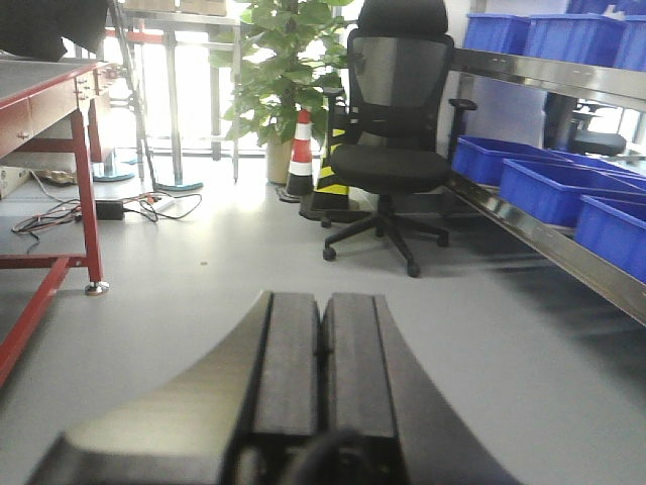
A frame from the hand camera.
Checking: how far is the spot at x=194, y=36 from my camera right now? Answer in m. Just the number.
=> 3.032
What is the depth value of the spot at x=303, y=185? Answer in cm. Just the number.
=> 288.4
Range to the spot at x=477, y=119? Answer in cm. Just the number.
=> 260.7
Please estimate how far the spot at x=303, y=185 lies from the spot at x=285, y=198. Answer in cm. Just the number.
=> 13.1
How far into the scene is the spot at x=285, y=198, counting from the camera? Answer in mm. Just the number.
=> 2867
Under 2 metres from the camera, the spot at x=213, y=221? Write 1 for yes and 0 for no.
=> 0
